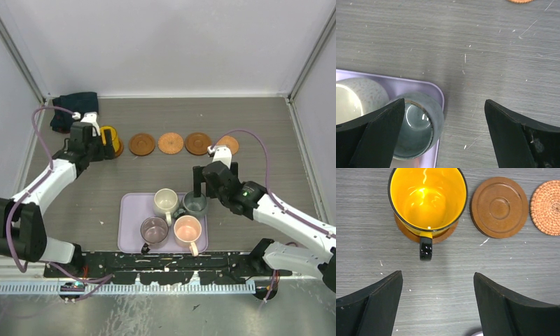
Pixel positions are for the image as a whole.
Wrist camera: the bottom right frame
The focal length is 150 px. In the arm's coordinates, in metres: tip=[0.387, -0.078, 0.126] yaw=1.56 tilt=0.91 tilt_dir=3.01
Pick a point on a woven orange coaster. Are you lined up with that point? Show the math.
Woven orange coaster: pixel (546, 207)
Going straight down, the gripper lands at: (428, 268)
Error right in the image ≈ 0.224 m
Error up in the image ≈ 0.117 m
Image right, in the arm's axes = (cos(yaw), sin(yaw)) = (cos(1.56), sin(1.56)) = (0.011, 1.000)
Image up, in the arm's axes = (-sin(yaw), cos(yaw)) = (-1.000, 0.011)
Move = error right × image right + error up × image up = 0.224 × (0.011, 1.000) + 0.117 × (-1.000, 0.011) = (-0.115, 0.225) m
Target = tip + move = (0.387, -0.078) + (-0.115, 0.225) = (0.272, 0.147) m
Distance to move = √((-0.115)² + 0.225²) = 0.253 m
Lined up (within 0.02 m)? 0.253 ≥ 0.02, so no
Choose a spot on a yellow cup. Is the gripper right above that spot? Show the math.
Yellow cup: pixel (427, 197)
Going straight down, the gripper lands at: (428, 268)
Error right in the image ≈ -0.005 m
Error up in the image ≈ 0.117 m
Image right, in the arm's axes = (cos(yaw), sin(yaw)) = (cos(1.56), sin(1.56)) = (0.011, 1.000)
Image up, in the arm's axes = (-sin(yaw), cos(yaw)) = (-1.000, 0.011)
Move = error right × image right + error up × image up = -0.005 × (0.011, 1.000) + 0.117 × (-1.000, 0.011) = (-0.117, -0.004) m
Target = tip + move = (0.387, -0.078) + (-0.117, -0.004) = (0.270, -0.082) m
Distance to move = √((-0.117)² + (-0.004)²) = 0.117 m
Lined up (within 0.02 m)? 0.117 ≥ 0.02, so no
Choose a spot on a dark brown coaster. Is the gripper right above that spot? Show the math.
Dark brown coaster: pixel (499, 207)
Going straight down, the gripper lands at: (428, 268)
Error right in the image ≈ 0.125 m
Error up in the image ≈ 0.111 m
Image right, in the arm's axes = (cos(yaw), sin(yaw)) = (cos(1.56), sin(1.56)) = (0.011, 1.000)
Image up, in the arm's axes = (-sin(yaw), cos(yaw)) = (-1.000, 0.011)
Move = error right × image right + error up × image up = 0.125 × (0.011, 1.000) + 0.111 × (-1.000, 0.011) = (-0.110, 0.126) m
Target = tip + move = (0.387, -0.078) + (-0.110, 0.126) = (0.277, 0.048) m
Distance to move = √((-0.110)² + 0.126²) = 0.167 m
Lined up (within 0.02 m)? 0.167 ≥ 0.02, so no
